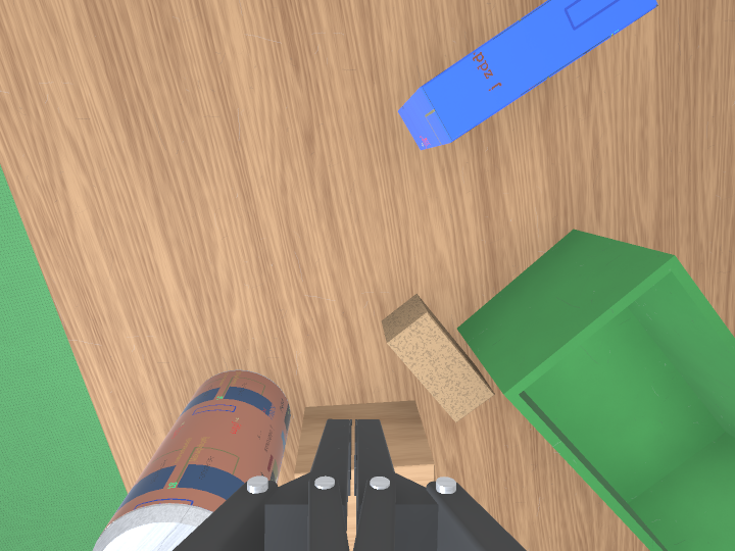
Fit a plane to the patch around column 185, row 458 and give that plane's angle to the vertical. 0 degrees.
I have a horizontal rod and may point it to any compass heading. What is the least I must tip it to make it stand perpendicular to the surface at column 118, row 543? 89 degrees.
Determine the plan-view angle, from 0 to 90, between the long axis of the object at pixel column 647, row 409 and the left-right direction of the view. 47 degrees.
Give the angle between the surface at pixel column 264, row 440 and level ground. 90 degrees.
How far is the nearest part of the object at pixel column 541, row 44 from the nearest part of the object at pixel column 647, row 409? 9.4 cm.
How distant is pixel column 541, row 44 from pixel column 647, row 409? 25.9 cm.
